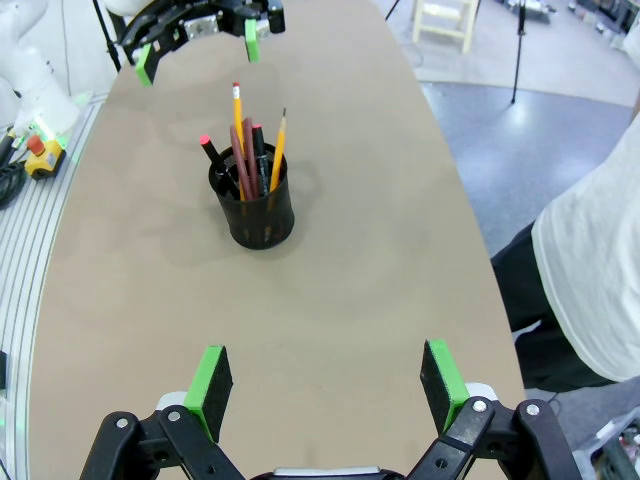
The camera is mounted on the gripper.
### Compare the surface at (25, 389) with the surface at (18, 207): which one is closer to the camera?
surface at (25, 389)

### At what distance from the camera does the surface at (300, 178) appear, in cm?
48.5

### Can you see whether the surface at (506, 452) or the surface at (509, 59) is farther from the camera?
surface at (509, 59)

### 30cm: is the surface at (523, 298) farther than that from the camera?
Yes

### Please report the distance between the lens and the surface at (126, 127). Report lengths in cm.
55.1

